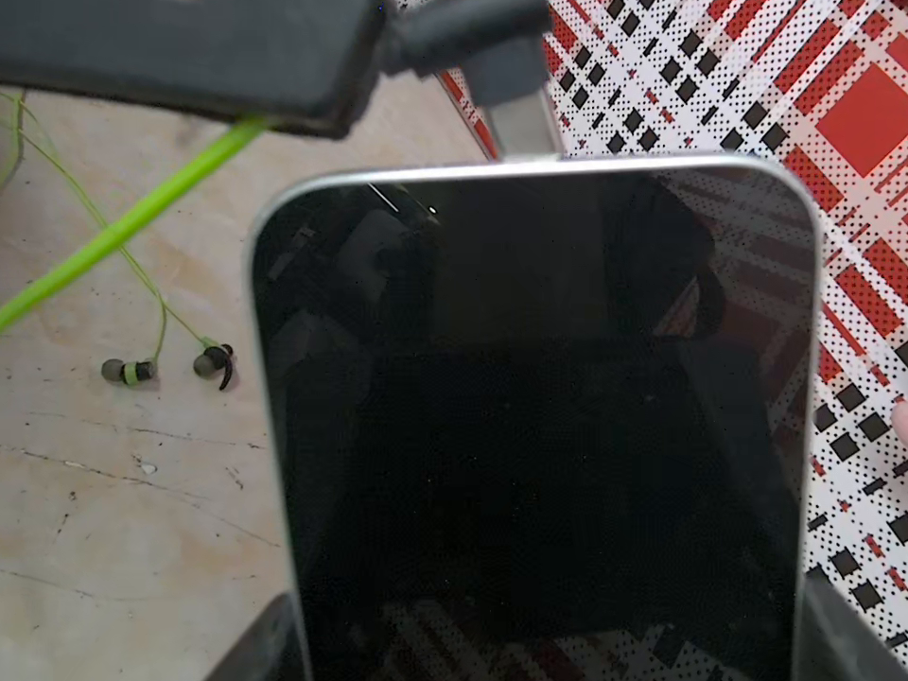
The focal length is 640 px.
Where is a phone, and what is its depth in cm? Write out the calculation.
Location: (537, 333)
Opposite edges: (286, 509), (802, 509)
Apparent size = 802 - 286 = 516 px
Actual size ≈ 6.7 cm
Depth = focal length · actual size / apparent size = 640 · 6.7 / 516 = 8.3 cm
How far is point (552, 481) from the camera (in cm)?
8.3
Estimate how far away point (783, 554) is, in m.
0.09
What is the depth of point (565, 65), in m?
0.81
